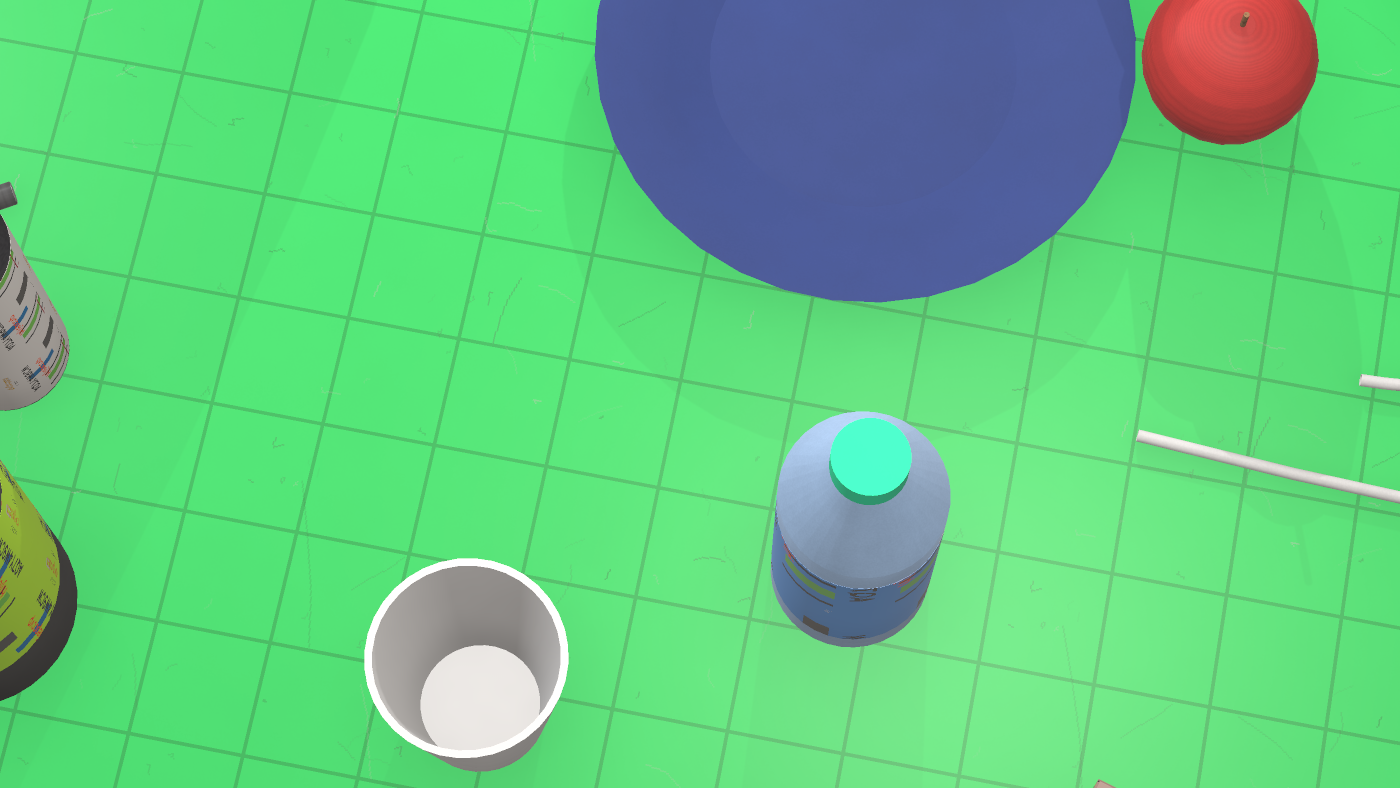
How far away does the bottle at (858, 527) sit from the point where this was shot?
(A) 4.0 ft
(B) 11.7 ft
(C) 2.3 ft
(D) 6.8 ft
(A) 4.0 ft
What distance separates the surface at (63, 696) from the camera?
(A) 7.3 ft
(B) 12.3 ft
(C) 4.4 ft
(C) 4.4 ft
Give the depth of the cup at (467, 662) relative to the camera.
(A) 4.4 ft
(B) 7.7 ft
(A) 4.4 ft
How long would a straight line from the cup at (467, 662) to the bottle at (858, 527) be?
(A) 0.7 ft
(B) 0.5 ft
(A) 0.7 ft
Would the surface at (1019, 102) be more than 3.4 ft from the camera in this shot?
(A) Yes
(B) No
(A) Yes
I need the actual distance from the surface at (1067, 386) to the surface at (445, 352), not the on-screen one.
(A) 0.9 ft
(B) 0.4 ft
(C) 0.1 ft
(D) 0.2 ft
(A) 0.9 ft
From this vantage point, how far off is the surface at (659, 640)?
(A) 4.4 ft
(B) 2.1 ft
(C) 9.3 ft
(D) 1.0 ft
(A) 4.4 ft
